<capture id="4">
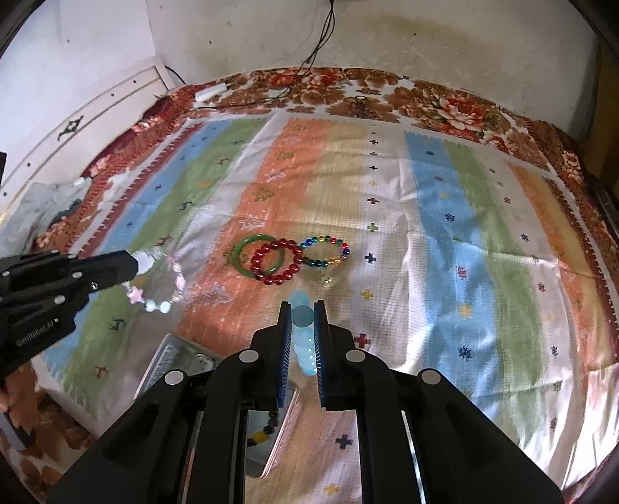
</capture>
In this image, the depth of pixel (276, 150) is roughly 509 millimetres.
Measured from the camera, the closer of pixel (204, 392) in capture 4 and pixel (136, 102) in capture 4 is pixel (204, 392) in capture 4.
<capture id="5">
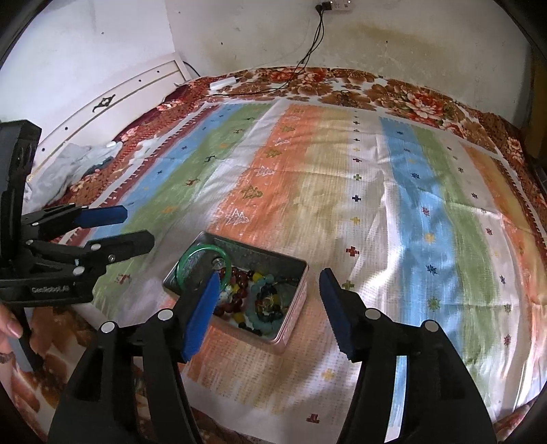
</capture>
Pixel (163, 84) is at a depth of 897 millimetres.
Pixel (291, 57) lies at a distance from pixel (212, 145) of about 742 millimetres.
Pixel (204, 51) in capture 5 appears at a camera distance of 890 millimetres.
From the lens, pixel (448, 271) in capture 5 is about 235 millimetres away.
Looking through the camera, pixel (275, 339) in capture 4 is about 90 millimetres away.
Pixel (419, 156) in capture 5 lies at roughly 425 millimetres from the camera.
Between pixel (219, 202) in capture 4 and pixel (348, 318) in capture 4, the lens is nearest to pixel (348, 318) in capture 4.
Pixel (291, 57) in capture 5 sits 813 millimetres from the camera.
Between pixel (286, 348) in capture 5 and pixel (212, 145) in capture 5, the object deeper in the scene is pixel (212, 145) in capture 5.
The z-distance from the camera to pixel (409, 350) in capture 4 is 242 millimetres.
